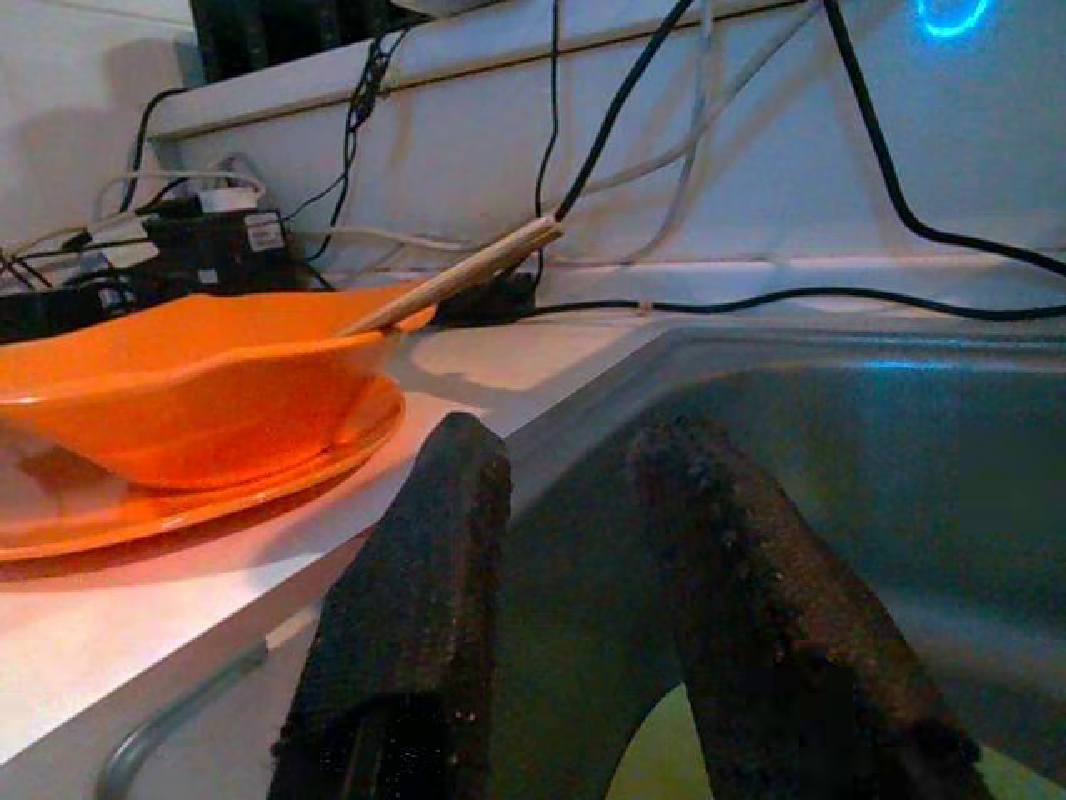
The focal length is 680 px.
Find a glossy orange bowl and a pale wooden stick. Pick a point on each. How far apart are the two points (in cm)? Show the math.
Glossy orange bowl: pixel (190, 392), depth ~ 21.4 cm
Pale wooden stick: pixel (542, 232), depth ~ 22.8 cm
Gap across the image ~ 12.5 cm
Depth gap = 22.8 - 21.4 = 1.4 cm
Straight-line distance = sqrt(gap across the image**2 + depth gap**2) = sqrt(12.5**2 + 1.4**2) = 12.6 cm
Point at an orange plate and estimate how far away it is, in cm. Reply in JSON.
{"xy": [60, 504], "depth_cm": 26.3}
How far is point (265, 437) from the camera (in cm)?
24.8
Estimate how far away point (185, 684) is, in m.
0.164
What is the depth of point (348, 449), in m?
0.275
